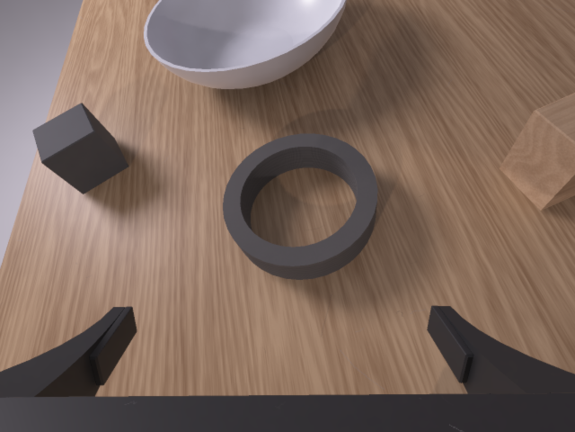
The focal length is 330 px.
| distance from camera to the bowl @ (238, 38) | 0.34 m |
| distance from camera to the block @ (545, 155) | 0.18 m |
| distance from camera to the surface at (254, 9) | 0.35 m |
| distance from camera to the surface at (305, 29) | 0.32 m |
